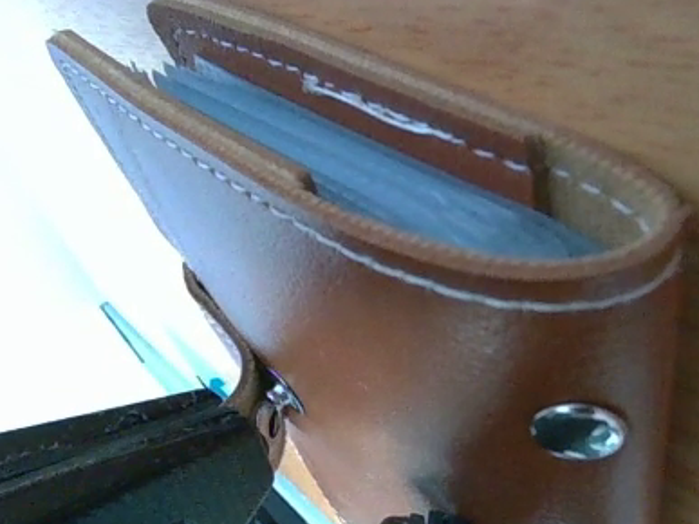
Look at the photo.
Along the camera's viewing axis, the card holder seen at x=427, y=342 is 5.4 centimetres out.
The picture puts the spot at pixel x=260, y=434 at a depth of 11.0 centimetres.
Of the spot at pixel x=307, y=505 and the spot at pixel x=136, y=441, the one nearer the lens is the spot at pixel x=136, y=441.
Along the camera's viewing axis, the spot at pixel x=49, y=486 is 8.8 centimetres out.
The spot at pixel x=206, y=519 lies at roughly 10.4 centimetres from the camera.
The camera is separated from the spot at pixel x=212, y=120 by 6.6 centimetres.
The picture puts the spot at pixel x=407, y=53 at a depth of 5.5 centimetres.
